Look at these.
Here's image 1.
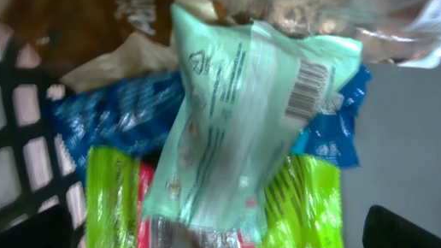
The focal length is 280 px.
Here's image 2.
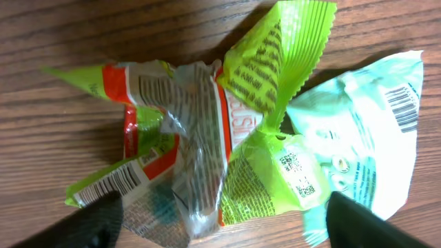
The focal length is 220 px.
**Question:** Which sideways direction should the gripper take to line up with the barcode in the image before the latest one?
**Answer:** Right

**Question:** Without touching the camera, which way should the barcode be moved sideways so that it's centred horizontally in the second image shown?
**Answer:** Left

